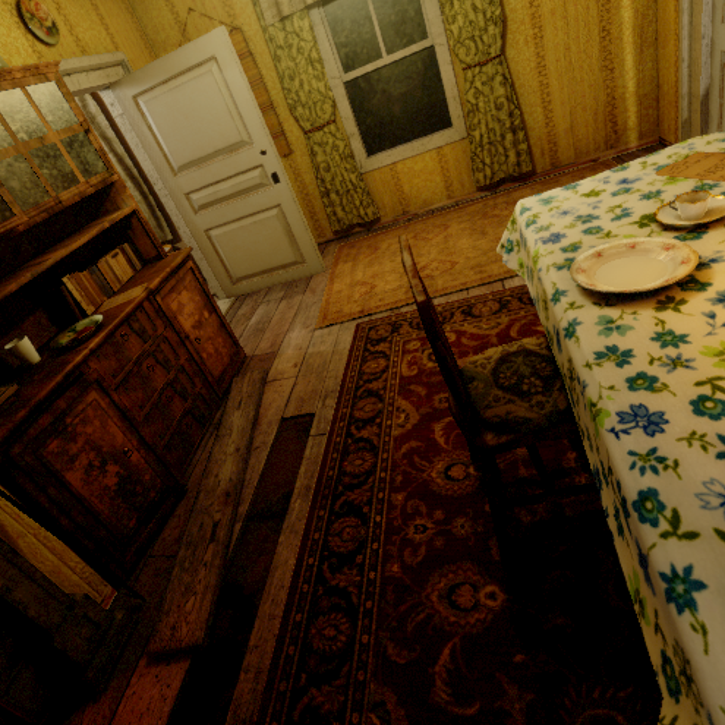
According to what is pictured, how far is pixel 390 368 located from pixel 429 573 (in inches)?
52.1

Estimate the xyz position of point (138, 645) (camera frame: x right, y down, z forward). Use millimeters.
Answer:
(-942, 1176, 1948)

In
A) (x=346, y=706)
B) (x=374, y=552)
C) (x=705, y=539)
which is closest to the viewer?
(x=705, y=539)

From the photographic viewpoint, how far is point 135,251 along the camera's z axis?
311 cm

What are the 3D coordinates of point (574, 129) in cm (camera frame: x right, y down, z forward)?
(188, -208, 424)

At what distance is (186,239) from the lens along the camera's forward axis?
14.5 ft

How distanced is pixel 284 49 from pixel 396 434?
3566 millimetres

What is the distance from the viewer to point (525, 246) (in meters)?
1.86

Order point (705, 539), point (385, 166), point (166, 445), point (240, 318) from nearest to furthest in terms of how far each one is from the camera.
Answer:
1. point (705, 539)
2. point (166, 445)
3. point (240, 318)
4. point (385, 166)

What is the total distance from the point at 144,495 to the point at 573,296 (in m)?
2.17

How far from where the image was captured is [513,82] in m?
4.06

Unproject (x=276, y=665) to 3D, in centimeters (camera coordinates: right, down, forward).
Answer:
(-32, 108, 170)

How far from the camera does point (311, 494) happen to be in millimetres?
2301

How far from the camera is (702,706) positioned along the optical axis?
0.68 meters

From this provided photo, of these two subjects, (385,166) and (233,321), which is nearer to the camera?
(233,321)

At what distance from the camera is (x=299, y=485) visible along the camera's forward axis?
2.37 metres

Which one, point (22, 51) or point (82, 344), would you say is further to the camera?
point (22, 51)

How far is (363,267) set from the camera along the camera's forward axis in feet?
13.9

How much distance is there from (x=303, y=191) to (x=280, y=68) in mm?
1149

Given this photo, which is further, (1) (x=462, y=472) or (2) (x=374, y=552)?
(1) (x=462, y=472)

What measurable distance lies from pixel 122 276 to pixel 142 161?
5.43 ft

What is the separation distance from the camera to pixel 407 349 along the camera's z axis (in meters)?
2.99

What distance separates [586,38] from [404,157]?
1683 mm
